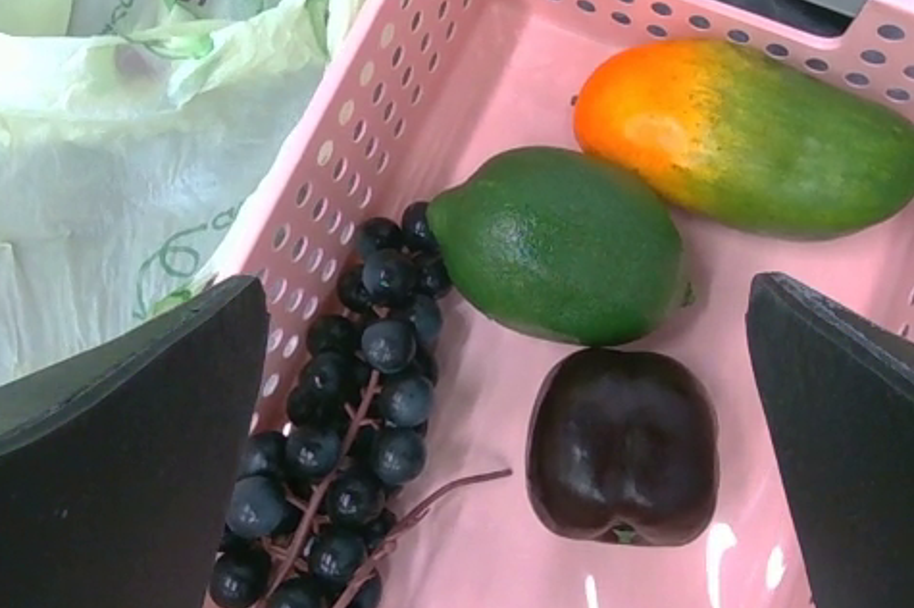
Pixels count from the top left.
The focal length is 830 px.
Starting above the mango, does the gripper need to move left in the image to reach the green oval fruit @ (558, 243)? Format: JSON
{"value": "yes"}
Cropping steadily from the left border, which object starts losing pixels first: the mango or the green oval fruit @ (558, 243)? Format: JSON
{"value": "the green oval fruit"}
